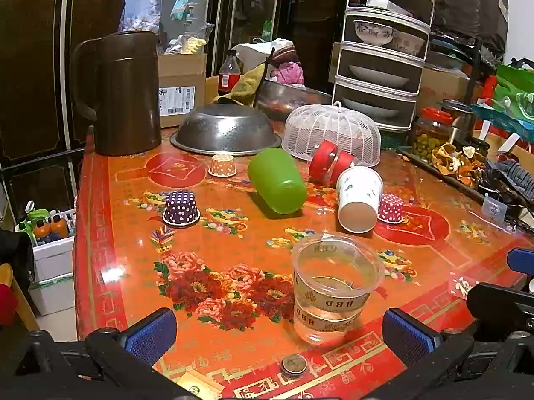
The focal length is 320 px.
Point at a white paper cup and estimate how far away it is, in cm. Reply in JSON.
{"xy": [358, 200], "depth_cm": 38.4}
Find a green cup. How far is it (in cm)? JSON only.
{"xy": [276, 181], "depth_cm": 40.5}
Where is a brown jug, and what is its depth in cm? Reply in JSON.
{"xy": [121, 93], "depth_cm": 51.4}
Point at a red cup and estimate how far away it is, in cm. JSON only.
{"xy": [330, 160], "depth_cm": 50.2}
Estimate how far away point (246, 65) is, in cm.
81.2
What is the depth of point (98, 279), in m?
0.293
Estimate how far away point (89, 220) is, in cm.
37.7
